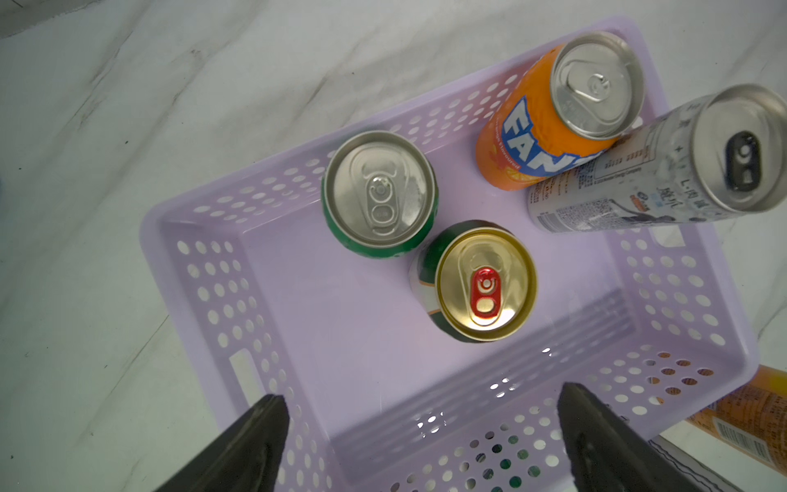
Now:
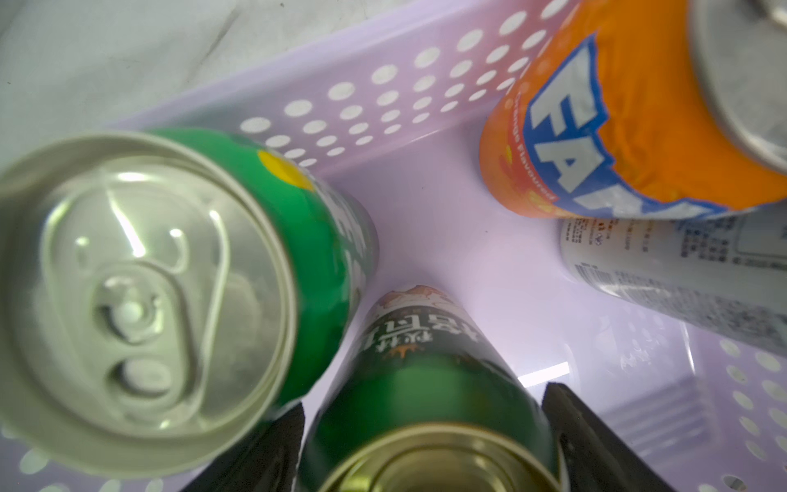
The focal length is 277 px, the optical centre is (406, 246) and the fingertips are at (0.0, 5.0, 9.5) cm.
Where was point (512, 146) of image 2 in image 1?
[496, 144]
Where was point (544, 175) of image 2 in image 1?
[513, 154]
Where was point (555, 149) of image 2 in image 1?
[516, 141]
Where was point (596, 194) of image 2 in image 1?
[535, 159]
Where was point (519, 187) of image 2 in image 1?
[500, 166]
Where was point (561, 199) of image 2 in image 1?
[522, 167]
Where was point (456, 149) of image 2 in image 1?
[461, 153]
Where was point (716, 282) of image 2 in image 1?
[591, 195]
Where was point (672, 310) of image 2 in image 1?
[582, 220]
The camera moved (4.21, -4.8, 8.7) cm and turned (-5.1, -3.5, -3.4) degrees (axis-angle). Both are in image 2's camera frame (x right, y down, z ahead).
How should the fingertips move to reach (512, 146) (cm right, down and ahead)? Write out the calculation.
Same point in image 1: (496, 144)
Lens distortion: small, but non-square pixels can throw off triangulation
Depth by eye ≈ 10.3 cm
Right of the camera ≈ 3.9 cm
Down from the camera ≈ -3.5 cm
Offset = (right, down, depth) - fingertips = (3.9, -3.5, 10.3) - (0.0, 5.0, 9.5) = (3.9, -8.5, 0.8) cm
Would closing now pinch that exact spot? no
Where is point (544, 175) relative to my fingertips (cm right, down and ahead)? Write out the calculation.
Same point in image 1: (513, 154)
Lens distortion: small, but non-square pixels can throw off triangulation
Depth by eye ≈ 9.0 cm
Right of the camera = (x - centre x) · depth / focal length = (544 - 406) · 9.0 / 277 = 4.5 cm
Down from the camera = (y - centre y) · depth / focal length = (175 - 246) · 9.0 / 277 = -2.3 cm
Offset = (right, down, depth) - fingertips = (4.5, -2.3, 9.0) - (0.0, 5.0, 9.5) = (4.5, -7.3, -0.5) cm
Would closing now pinch that exact spot? no
